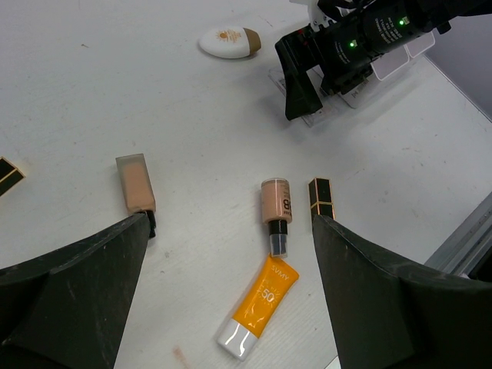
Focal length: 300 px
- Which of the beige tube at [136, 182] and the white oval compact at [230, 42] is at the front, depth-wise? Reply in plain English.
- From the camera's viewpoint, the closer of the beige tube at [136, 182] and the white oval compact at [230, 42] is the beige tube.
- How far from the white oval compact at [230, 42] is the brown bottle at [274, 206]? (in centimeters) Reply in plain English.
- In the real scene, the brown bottle at [274, 206] and the white oval compact at [230, 42] are separated by 28.1 cm, point to point.
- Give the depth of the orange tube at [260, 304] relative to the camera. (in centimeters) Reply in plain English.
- The orange tube at [260, 304] is at a depth of 32.7 cm.
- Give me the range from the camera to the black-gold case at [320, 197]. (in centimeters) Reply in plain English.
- The black-gold case at [320, 197] appears at a camera distance of 39.8 cm.
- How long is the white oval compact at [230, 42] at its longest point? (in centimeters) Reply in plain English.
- The overall length of the white oval compact at [230, 42] works out to 10.0 cm.
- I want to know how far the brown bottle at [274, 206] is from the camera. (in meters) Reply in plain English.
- Looking through the camera, the brown bottle at [274, 206] is about 0.364 m away.
